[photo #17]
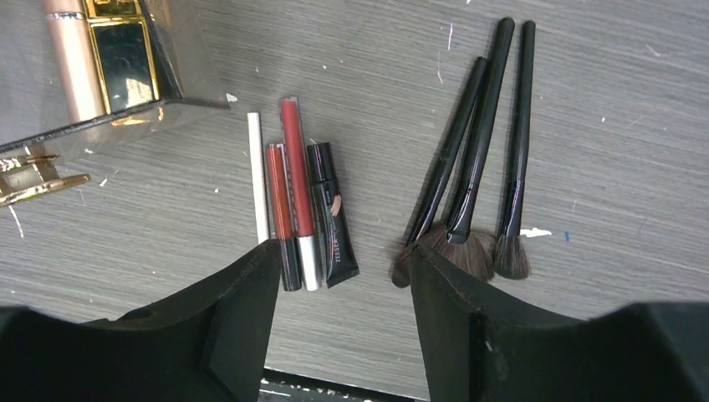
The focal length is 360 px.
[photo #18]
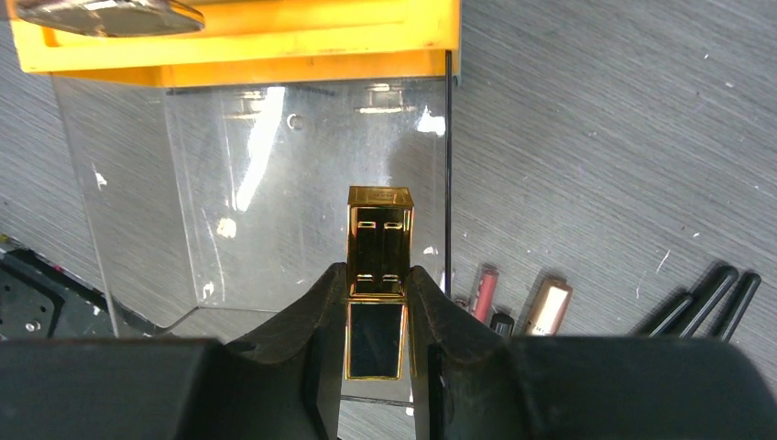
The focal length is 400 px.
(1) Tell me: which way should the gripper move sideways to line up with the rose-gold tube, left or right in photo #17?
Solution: Left.
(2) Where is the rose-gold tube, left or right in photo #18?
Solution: Right.
